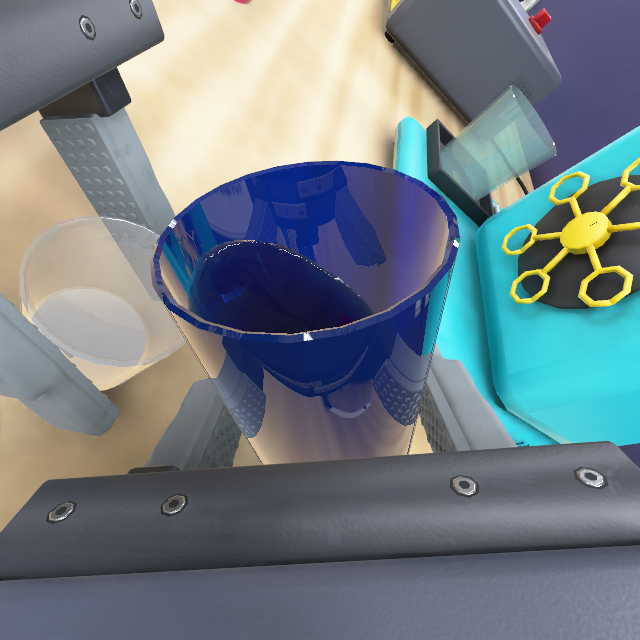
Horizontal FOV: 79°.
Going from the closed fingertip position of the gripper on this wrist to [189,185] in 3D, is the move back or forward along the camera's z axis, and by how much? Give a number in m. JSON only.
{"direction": "forward", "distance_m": 0.052}

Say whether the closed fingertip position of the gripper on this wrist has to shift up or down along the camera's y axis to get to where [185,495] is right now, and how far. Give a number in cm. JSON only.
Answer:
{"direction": "down", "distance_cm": 1.7}

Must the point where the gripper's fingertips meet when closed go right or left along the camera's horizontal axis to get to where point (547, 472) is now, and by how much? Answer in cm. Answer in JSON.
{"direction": "right", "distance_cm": 3.6}

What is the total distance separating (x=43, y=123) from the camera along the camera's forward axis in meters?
0.115

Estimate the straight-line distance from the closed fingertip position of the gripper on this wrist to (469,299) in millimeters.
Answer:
194

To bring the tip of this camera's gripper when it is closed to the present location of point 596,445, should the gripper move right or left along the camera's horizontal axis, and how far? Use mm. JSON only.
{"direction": "right", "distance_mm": 48}

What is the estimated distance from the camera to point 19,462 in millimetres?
126

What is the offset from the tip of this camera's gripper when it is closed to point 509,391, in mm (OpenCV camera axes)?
(123, 33, 95)

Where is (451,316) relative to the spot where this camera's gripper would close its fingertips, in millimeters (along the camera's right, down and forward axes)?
(93, -17, 120)

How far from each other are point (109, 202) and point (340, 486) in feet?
0.394

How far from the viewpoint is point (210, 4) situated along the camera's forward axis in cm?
29.8

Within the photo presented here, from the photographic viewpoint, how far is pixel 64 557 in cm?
6.1

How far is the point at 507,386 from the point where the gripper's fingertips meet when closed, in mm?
159

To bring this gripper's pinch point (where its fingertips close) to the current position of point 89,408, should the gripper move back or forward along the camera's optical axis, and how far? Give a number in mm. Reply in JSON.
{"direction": "back", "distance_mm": 46}

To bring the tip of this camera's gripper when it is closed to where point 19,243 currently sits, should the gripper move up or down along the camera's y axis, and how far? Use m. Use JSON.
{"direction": "up", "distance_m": 0.044}

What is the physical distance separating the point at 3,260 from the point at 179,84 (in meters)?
0.160

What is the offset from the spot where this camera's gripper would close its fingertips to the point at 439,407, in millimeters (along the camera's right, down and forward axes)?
(30, 9, -56)

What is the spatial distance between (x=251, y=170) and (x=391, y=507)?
236 mm

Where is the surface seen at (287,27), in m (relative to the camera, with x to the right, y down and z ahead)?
(-0.030, -0.274, 0.364)

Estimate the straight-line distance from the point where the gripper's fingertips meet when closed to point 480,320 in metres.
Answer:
0.195
